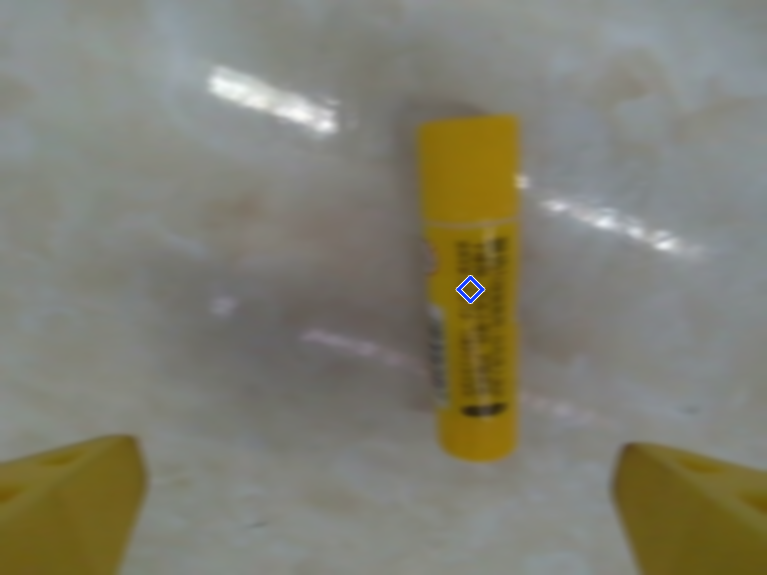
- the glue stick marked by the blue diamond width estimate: 2.4cm.
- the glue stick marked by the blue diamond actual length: 9.6cm.
